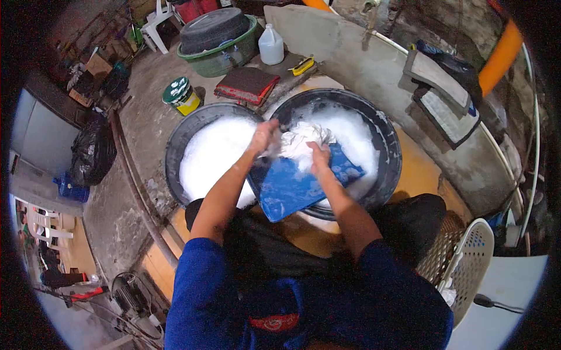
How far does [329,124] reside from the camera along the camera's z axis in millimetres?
752

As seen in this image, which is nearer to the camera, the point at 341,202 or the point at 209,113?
the point at 341,202

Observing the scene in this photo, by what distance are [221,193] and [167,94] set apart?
81.9 cm

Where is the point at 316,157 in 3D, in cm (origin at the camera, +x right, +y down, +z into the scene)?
(9.5, -5.2, 54.1)

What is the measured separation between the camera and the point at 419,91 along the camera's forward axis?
0.55 metres

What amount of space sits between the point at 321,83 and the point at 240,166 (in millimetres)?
775

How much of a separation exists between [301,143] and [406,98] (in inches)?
23.19

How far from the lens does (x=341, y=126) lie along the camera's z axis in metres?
0.74

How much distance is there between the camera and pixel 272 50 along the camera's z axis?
0.84 metres

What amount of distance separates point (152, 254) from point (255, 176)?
34.04 inches

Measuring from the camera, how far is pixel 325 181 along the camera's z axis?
1.592 ft

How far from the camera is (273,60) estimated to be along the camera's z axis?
89.9 cm

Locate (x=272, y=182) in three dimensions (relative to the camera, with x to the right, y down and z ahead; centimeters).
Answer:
(-3.6, 2.3, 52.9)

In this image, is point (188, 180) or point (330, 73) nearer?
point (188, 180)

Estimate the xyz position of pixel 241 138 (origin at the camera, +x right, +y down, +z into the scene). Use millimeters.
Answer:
(-187, -154, 747)

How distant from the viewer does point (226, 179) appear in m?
0.37

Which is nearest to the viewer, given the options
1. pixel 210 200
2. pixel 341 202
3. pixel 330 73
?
pixel 210 200

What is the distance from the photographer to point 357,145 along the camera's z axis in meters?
0.75

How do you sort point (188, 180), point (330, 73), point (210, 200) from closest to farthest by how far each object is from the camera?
point (210, 200), point (188, 180), point (330, 73)

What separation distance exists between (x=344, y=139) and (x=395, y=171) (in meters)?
0.28

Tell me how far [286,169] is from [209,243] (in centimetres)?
34.7

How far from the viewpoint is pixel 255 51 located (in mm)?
888

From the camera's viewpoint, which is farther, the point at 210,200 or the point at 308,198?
the point at 308,198
